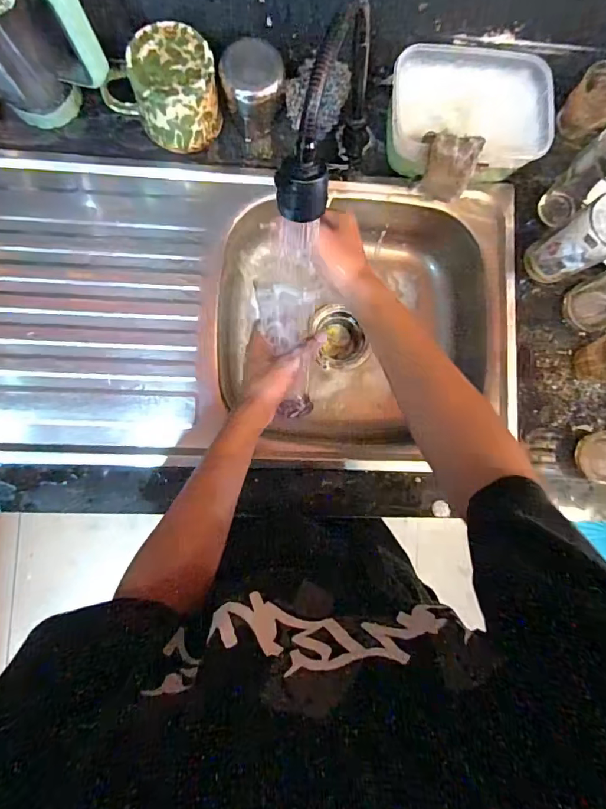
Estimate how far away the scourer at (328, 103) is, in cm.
60.8
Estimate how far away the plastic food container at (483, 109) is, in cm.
61.6
